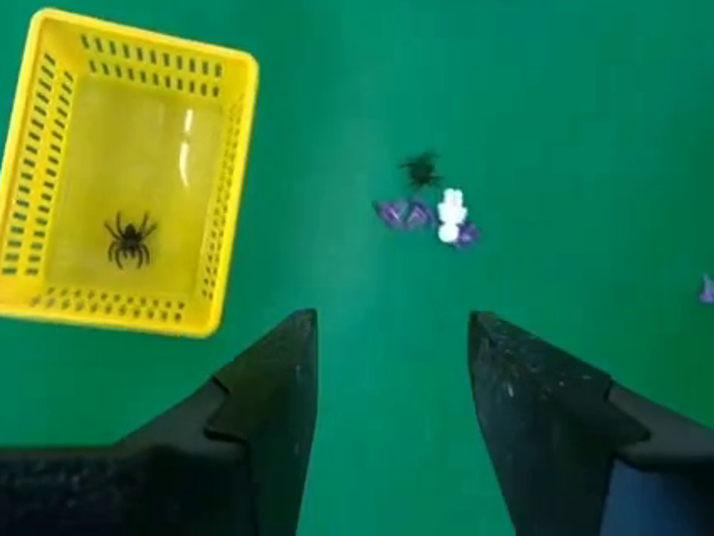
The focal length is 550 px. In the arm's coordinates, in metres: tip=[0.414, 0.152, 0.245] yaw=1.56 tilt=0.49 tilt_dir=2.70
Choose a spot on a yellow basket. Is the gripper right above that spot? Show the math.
Yellow basket: pixel (56, 116)
Going straight down, the gripper lands at: (281, 305)
Offset right in the image ≈ -0.127 m
Offset up in the image ≈ 0.106 m
Image right, in the arm's axes = (cos(yaw), sin(yaw)) = (cos(1.56), sin(1.56)) = (0.011, 1.000)
Image up, in the arm's axes = (-sin(yaw), cos(yaw)) = (-1.000, 0.011)
Move = offset right · image right + offset up · image up = -0.127 · (0.011, 1.000) + 0.106 · (-1.000, 0.011) = (-0.107, -0.126) m
Goal = tip + move = (0.414, 0.152) + (-0.107, -0.126) = (0.307, 0.026) m
Distance to move = √((-0.107)² + (-0.126)²) = 0.165 m
Lined up (within 0.02 m)? 0.165 ≥ 0.02, so no
